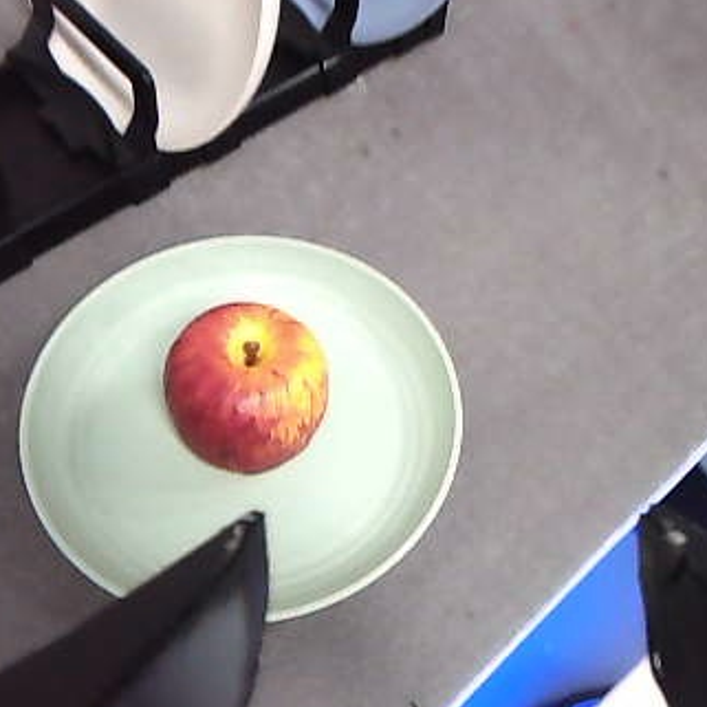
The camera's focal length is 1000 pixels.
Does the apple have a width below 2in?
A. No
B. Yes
A.
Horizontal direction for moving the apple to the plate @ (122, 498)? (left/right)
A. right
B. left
B.
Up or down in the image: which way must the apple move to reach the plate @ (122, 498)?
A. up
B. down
B.
